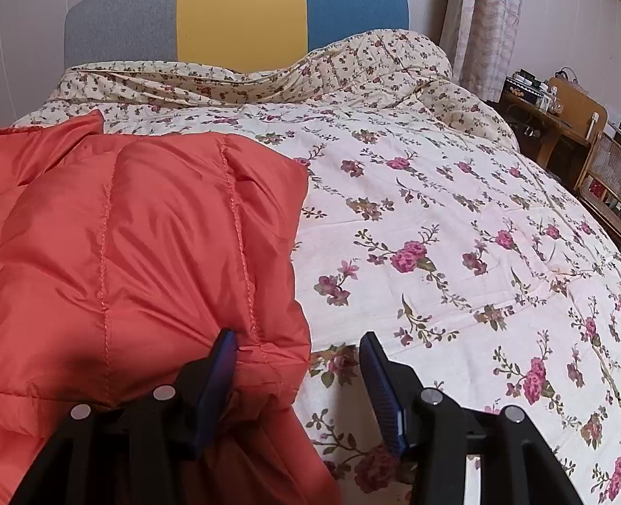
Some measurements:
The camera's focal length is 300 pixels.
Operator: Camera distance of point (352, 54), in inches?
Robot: Point (352, 54) sits about 29.5 inches away.
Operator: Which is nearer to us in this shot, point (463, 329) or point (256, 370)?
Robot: Point (256, 370), it seems.
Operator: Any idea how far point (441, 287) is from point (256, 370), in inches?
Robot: 4.6 inches or so.
